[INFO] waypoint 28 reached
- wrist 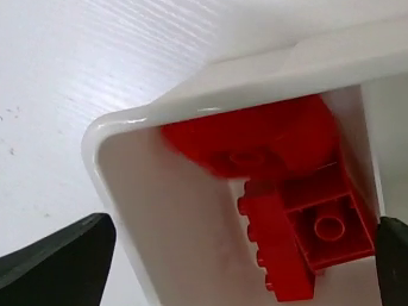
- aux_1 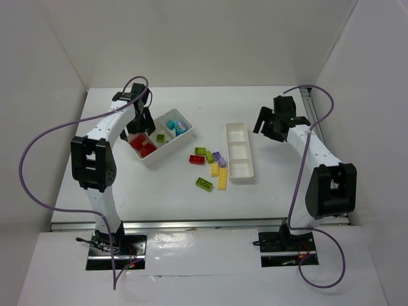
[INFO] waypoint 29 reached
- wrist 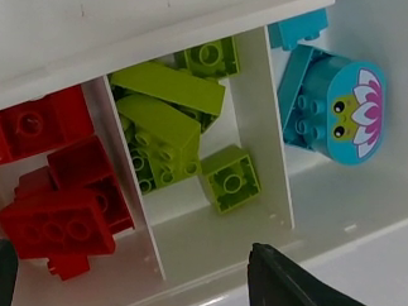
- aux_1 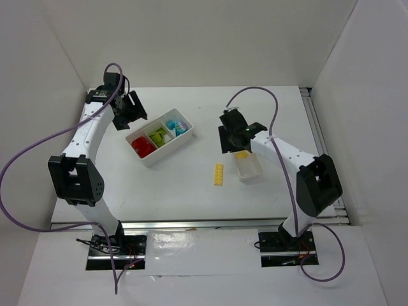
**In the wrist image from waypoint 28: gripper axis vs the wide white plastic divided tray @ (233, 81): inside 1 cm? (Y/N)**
N.

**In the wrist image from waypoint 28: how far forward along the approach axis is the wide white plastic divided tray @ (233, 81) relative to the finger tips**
3.3 cm forward.

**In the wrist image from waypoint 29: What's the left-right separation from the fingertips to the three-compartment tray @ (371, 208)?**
Around 14.7 cm right.

